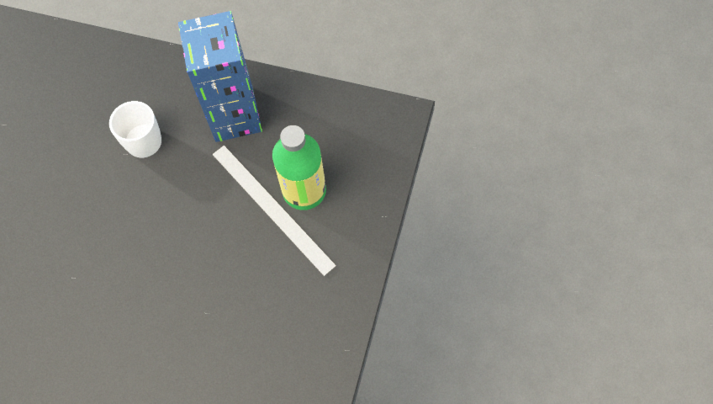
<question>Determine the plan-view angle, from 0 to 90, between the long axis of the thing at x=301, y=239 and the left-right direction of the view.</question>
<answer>48°.</answer>
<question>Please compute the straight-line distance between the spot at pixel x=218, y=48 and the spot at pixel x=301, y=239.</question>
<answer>28 cm.</answer>
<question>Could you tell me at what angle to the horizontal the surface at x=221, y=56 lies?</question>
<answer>0°.</answer>
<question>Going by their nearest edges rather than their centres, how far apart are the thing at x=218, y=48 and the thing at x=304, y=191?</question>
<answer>8 cm.</answer>
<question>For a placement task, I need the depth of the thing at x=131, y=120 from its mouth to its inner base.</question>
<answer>6 cm.</answer>
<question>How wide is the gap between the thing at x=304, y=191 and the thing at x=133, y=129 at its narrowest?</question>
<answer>19 cm.</answer>
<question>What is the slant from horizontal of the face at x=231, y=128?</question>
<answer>90°.</answer>
